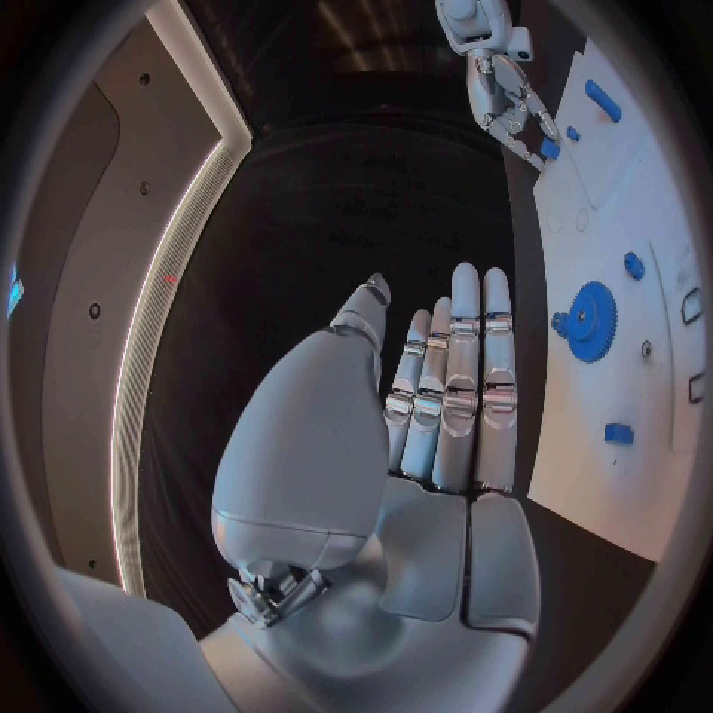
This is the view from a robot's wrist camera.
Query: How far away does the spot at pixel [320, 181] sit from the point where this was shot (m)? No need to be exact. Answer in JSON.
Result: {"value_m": 0.76}
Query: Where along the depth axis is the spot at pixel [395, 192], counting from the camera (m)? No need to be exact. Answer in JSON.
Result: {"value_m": 0.67}
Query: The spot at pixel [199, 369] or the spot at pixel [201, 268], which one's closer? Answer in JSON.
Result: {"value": "spot at pixel [199, 369]"}
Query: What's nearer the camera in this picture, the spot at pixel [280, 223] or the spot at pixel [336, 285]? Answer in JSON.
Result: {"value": "spot at pixel [336, 285]"}
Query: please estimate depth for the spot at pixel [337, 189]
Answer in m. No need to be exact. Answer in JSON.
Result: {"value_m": 0.73}
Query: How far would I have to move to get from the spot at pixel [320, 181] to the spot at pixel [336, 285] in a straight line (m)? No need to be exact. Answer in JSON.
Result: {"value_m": 0.46}
